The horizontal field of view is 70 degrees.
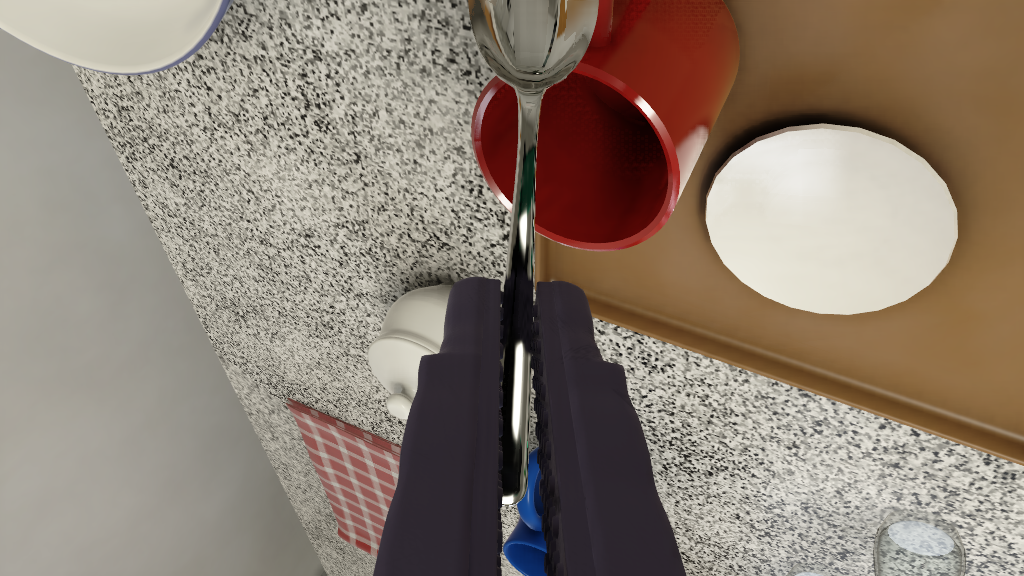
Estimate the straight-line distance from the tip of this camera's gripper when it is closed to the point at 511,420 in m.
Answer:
0.025

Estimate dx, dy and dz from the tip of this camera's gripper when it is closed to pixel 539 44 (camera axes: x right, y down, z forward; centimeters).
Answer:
(0.5, -6.1, -0.2)

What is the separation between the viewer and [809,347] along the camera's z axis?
1.281 feet

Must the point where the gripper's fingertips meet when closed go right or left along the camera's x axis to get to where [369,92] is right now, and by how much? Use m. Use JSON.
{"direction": "left", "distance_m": 0.083}

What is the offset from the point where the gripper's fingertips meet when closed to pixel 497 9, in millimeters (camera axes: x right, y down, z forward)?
(-4, -69, -4)

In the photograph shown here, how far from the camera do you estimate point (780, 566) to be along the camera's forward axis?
21.99 inches

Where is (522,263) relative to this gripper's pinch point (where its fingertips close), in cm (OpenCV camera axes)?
(0.1, -1.1, -0.7)

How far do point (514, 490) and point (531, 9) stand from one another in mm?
111

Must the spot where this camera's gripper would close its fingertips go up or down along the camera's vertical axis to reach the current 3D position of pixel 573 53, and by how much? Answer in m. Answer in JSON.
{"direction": "up", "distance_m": 0.058}

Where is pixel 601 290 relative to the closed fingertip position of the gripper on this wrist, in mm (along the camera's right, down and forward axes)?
(52, -4, 266)

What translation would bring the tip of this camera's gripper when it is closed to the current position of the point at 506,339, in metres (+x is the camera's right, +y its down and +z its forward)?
(-0.002, 0.006, -0.003)

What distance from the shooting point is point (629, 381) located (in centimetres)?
48.8

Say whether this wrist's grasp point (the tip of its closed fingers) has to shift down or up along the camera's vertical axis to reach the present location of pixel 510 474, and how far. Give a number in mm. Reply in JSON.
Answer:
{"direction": "down", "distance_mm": 38}

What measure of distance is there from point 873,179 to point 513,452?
221 millimetres

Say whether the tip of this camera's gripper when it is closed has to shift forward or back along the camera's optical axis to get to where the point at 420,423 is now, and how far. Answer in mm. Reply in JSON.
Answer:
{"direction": "back", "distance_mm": 59}

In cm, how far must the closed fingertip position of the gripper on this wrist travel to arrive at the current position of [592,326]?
2.6

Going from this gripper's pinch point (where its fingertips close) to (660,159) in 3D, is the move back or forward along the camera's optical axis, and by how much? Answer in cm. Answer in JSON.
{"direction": "forward", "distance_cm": 13.9}

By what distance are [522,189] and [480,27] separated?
0.037 m

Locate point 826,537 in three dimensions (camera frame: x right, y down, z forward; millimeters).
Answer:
(219, 174, 506)

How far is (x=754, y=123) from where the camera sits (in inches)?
12.52
